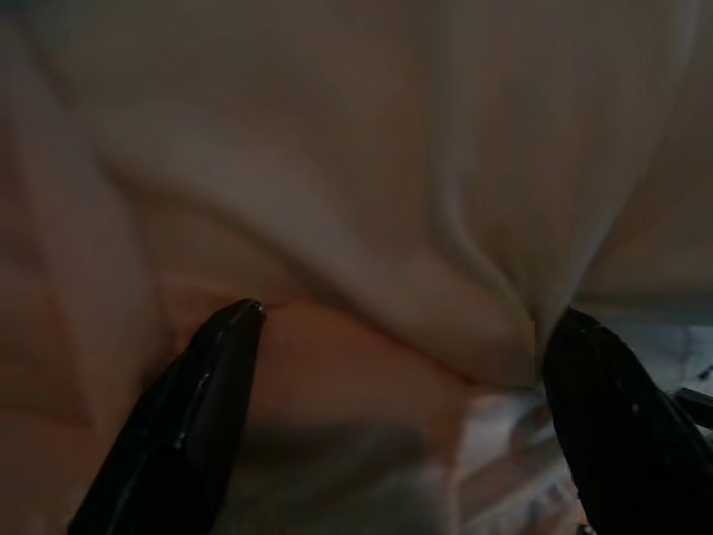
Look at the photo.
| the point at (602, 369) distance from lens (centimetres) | 8.1 |
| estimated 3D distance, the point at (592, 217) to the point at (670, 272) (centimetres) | 2.1 |
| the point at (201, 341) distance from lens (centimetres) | 8.9 |
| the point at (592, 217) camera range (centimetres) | 9.6 |
